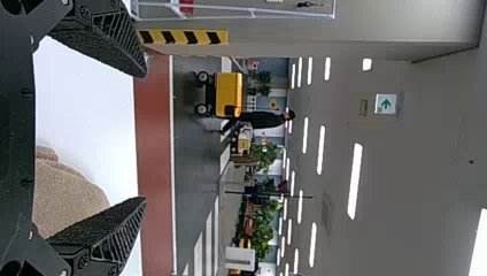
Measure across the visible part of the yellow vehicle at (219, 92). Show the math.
Real size ≈ 71.7 cm
Opposite edges: (219, 116), (220, 72)
Size in the image = √((220 − 219)² + (116 − 72)²) = 44 px
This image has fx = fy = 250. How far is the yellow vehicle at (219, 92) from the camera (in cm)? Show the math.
Distance from the camera = focal length × real size ÷ size in the image = 250 × 71.7 ÷ 44 = 407.4 cm
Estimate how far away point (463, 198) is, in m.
1.928
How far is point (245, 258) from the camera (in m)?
7.317
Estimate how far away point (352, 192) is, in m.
4.162
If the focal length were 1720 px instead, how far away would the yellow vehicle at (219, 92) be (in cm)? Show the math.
Distance from the camera = focal length × real size ÷ size in the image = 1720 × 71.7 ÷ 44 = 2802.8 cm
